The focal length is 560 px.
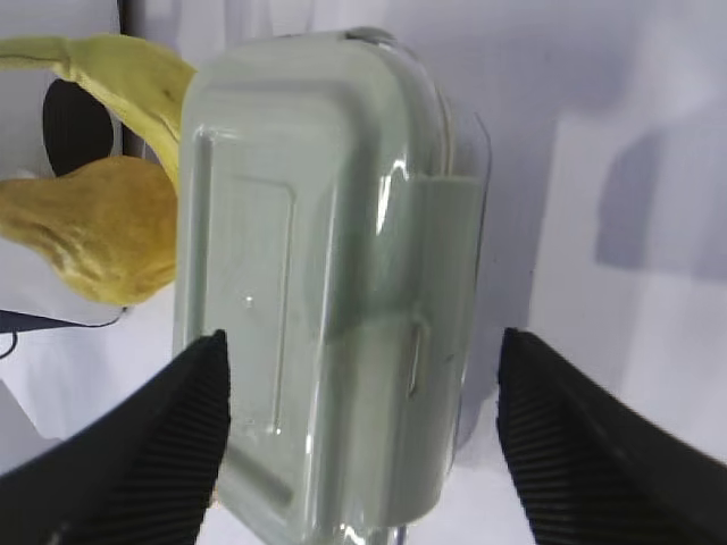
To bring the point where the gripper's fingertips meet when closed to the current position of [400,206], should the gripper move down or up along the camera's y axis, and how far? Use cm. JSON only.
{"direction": "up", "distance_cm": 3.6}

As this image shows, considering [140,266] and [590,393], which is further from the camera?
[140,266]

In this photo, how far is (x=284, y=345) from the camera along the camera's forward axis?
0.15 meters

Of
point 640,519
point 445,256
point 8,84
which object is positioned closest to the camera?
point 640,519

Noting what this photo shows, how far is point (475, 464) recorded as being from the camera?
185 mm

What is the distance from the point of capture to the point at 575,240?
0.16m

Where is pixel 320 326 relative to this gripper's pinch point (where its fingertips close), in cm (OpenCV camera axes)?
(-1.0, -0.7, 1.8)

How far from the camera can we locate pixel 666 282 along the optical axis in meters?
0.14

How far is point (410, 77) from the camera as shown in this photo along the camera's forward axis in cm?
12.7

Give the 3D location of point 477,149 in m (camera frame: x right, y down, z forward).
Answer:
(0.035, -0.032, 0.174)

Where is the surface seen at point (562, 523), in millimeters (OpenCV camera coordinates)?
(31, 43, 89)

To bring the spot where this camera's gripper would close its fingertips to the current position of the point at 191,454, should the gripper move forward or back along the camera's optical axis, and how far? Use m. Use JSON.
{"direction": "back", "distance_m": 0.024}

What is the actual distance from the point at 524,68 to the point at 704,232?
6.7 cm

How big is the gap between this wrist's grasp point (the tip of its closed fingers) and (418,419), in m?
0.03

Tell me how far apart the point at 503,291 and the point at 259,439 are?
8.5cm

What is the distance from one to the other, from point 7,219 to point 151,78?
9.5cm

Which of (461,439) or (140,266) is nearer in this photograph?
(461,439)

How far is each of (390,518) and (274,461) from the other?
36mm

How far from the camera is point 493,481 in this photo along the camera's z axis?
18.1cm

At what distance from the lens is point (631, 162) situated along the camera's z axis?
14.4 cm

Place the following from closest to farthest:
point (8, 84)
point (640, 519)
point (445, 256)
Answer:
point (640, 519)
point (445, 256)
point (8, 84)

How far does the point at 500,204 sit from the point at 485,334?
4.2cm

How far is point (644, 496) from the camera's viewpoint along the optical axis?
0.07m

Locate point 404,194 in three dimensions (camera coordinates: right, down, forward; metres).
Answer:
(0.009, -0.013, 0.125)

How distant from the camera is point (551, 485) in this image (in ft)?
0.30

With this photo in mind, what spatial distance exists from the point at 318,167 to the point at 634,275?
86 mm

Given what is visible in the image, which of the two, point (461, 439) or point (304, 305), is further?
point (461, 439)
